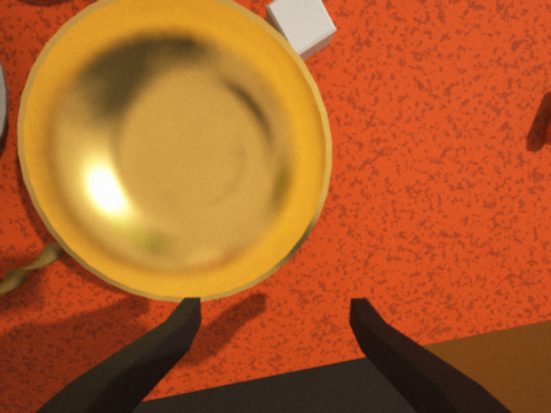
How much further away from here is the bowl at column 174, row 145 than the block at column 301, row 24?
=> About 2.6 centimeters further away.
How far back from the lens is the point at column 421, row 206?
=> It's roughly 18.4 centimeters from the lens.
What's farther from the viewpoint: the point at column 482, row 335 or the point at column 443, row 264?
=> The point at column 482, row 335.
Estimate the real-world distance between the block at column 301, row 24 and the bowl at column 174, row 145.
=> I'd say 9.8 centimeters.
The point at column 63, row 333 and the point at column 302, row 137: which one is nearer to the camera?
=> Going with the point at column 302, row 137.
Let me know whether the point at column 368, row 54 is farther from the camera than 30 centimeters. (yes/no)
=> no
